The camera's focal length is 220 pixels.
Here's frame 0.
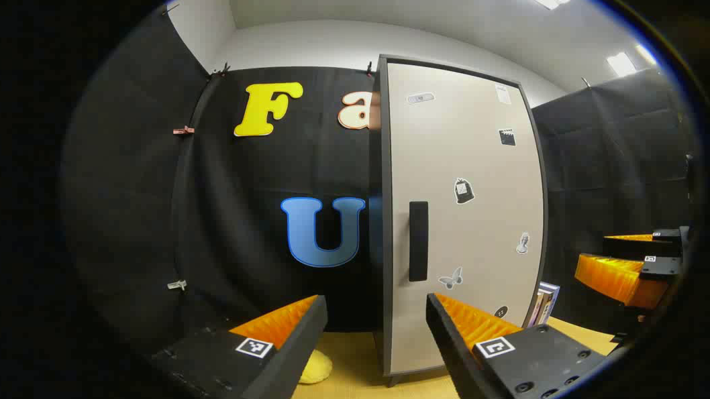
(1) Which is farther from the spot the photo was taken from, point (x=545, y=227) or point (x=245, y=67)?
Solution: point (x=245, y=67)
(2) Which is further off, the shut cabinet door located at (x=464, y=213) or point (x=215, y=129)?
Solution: point (x=215, y=129)
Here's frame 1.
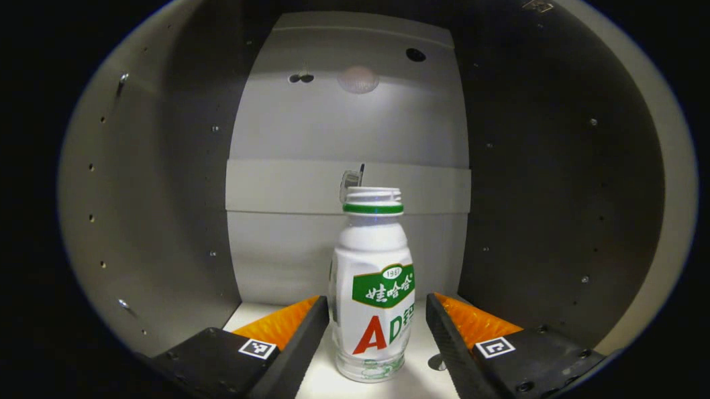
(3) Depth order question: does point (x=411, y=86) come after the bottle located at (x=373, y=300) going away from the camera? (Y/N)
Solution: Y
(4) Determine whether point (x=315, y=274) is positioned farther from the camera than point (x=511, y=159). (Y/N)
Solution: Y
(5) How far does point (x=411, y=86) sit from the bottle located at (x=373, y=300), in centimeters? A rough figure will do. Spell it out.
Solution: thirty-two centimetres
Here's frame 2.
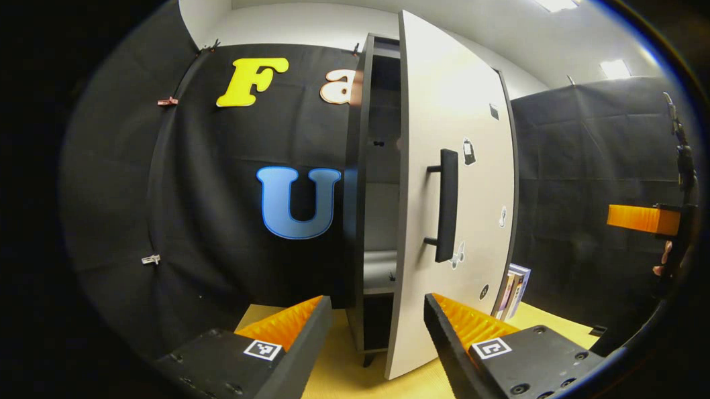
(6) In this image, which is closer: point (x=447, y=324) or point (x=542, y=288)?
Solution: point (x=447, y=324)
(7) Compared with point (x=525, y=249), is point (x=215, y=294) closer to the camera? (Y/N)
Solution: Y
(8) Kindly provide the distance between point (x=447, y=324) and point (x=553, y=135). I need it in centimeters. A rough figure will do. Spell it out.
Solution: one hundred forty-four centimetres
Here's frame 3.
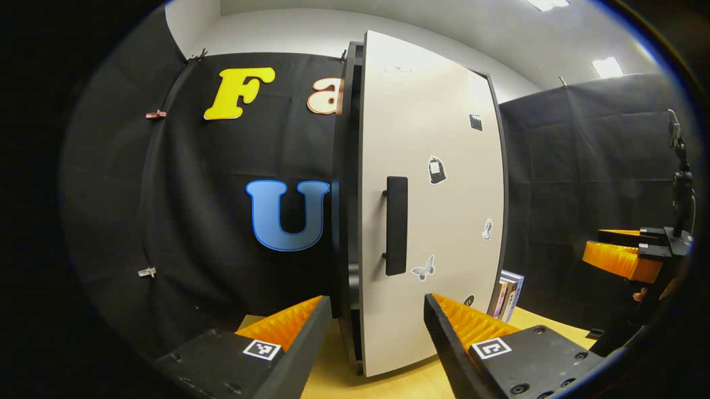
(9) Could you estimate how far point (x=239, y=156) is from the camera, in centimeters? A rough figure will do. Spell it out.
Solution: seventy-three centimetres
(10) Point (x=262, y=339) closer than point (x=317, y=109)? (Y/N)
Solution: Y
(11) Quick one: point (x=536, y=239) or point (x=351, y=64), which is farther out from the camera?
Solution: point (x=536, y=239)
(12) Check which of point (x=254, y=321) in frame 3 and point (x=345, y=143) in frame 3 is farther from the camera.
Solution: point (x=254, y=321) in frame 3
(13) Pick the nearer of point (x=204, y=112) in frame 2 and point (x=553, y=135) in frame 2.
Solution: point (x=204, y=112) in frame 2
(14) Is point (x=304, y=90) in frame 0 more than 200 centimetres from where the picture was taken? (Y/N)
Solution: N
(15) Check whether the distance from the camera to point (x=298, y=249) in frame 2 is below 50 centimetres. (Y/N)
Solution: N
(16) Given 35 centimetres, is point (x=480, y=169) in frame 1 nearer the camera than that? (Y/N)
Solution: Y
